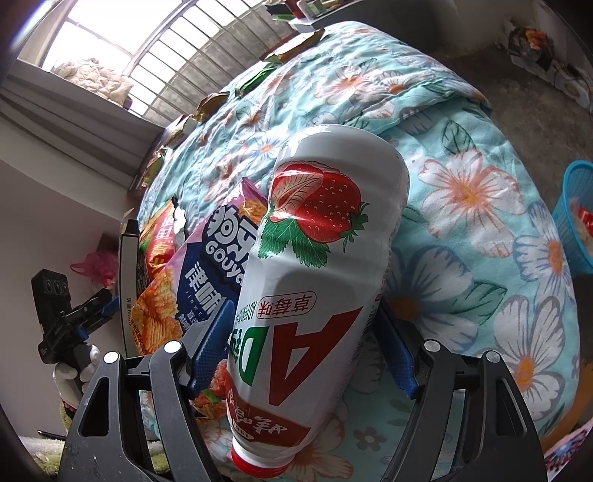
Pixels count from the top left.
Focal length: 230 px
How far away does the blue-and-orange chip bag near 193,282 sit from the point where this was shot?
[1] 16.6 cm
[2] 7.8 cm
1
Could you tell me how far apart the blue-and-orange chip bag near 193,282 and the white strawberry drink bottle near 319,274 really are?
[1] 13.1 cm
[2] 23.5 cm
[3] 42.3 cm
1
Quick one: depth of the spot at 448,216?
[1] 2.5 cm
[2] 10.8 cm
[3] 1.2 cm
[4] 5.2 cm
2
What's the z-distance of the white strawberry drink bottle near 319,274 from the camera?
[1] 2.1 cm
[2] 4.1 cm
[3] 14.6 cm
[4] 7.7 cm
4
